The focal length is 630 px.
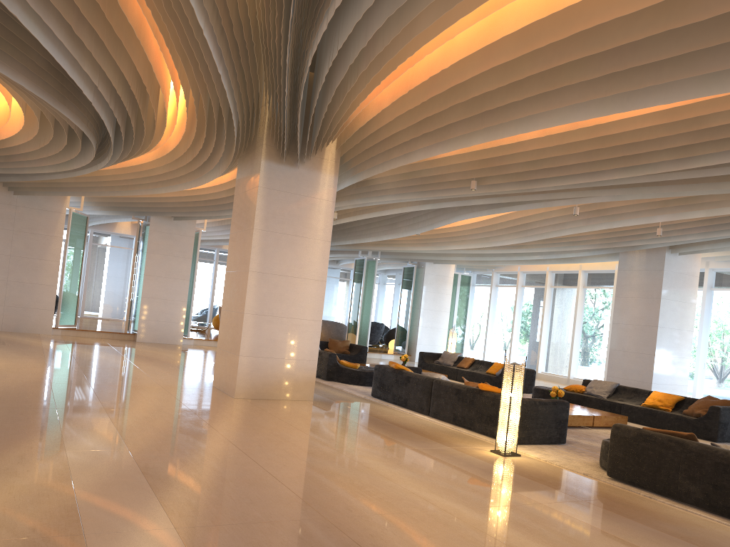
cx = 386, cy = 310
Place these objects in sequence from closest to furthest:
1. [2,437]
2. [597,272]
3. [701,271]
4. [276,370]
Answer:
[2,437] < [276,370] < [701,271] < [597,272]

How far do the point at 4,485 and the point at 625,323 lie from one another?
1312 centimetres

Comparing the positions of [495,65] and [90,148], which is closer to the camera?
[495,65]

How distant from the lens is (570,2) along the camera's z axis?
4.79 metres

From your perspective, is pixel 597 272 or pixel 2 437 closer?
pixel 2 437

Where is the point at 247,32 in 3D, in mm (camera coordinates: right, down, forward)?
(-1306, -2594, 5902)

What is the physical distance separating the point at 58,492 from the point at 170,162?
9.02 m

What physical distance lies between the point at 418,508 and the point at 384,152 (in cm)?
554

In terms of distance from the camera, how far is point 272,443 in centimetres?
649

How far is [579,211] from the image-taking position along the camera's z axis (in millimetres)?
11707

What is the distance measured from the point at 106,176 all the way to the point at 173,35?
29.1 ft

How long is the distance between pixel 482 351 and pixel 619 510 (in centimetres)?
1784

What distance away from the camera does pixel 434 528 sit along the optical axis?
14.3 ft

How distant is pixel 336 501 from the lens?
475 centimetres

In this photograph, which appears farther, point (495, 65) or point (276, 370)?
point (276, 370)

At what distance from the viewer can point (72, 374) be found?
9.87 m

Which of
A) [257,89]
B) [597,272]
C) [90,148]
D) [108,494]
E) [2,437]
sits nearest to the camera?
[108,494]

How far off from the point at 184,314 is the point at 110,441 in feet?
42.1

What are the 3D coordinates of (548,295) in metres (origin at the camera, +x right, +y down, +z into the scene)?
(5.21, -0.48, 20.37)

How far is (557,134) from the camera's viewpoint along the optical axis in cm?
804

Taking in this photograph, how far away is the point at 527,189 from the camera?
938 centimetres

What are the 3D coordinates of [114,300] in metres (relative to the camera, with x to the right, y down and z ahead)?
(-10.49, -0.38, 24.33)

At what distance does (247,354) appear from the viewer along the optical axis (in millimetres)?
9294
